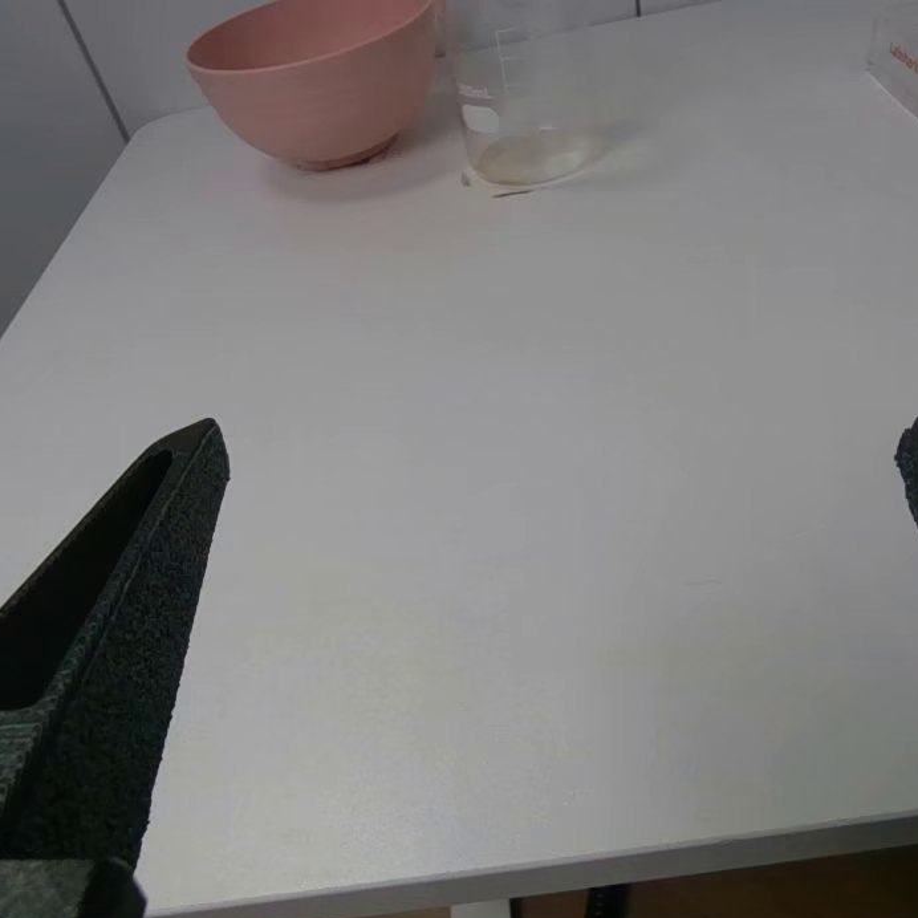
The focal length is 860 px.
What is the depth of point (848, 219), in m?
0.373
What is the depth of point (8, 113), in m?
0.653
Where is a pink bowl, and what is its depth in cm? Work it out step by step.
Pixel: (312, 68)
Opposite edges: (198, 84), (429, 84)
Span in pixels = 429 - 198 = 231 px
Actual span ≈ 12.8 cm
Distance = focal length · actual span / span in pixels = 860 · 12.8 / 231 = 47.7 cm
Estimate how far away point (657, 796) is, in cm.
21.5
